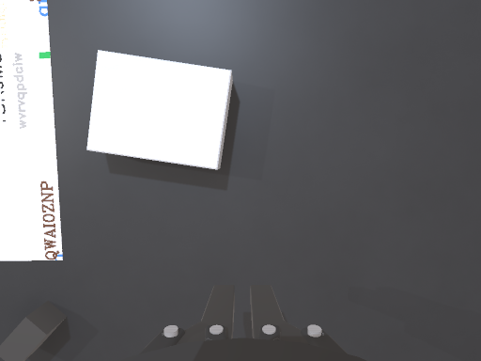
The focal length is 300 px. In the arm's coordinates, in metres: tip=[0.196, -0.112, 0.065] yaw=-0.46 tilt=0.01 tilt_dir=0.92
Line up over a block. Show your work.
Block: pixel (31, 333)
Spot straight below the gripper: (242, 249)
Error right in the picture: about -0.136 m
Error up in the picture: about -0.047 m
Picture right, in the arm's axes = (cos(yaw), sin(yaw)) = (cos(-0.46), sin(-0.46)) = (0.896, -0.444)
Picture up, in the arm's axes = (-sin(yaw), cos(yaw)) = (0.444, 0.896)
Move = error right * picture right + error up * picture up = -0.136 * (0.896, -0.444) + (-0.047) * (0.444, 0.896) = (-0.143, 0.018) m
Target = tip + move = (0.196, -0.112) + (-0.143, 0.018) = (0.053, -0.094) m
Length of the move = sqrt((-0.143)^2 + 0.018^2) = 0.144 m
Lined up before moving (within 0.02 m)? 0.144 >= 0.02, so no
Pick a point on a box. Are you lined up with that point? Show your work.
Box: pixel (159, 110)
Spot straight below the gripper: (242, 249)
Error right in the picture: about -0.049 m
Error up in the picture: about 0.093 m
Picture right, in the arm's axes = (cos(yaw), sin(yaw)) = (cos(-0.46), sin(-0.46)) = (0.896, -0.444)
Picture up, in the arm's axes = (-sin(yaw), cos(yaw)) = (0.444, 0.896)
Move = error right * picture right + error up * picture up = -0.049 * (0.896, -0.444) + 0.093 * (0.444, 0.896) = (-0.003, 0.105) m
Target = tip + move = (0.196, -0.112) + (-0.003, 0.105) = (0.193, -0.007) m
Length of the move = sqrt((-0.003)^2 + 0.105^2) = 0.105 m
Lined up (within 0.02 m)? 0.105 >= 0.02, so no
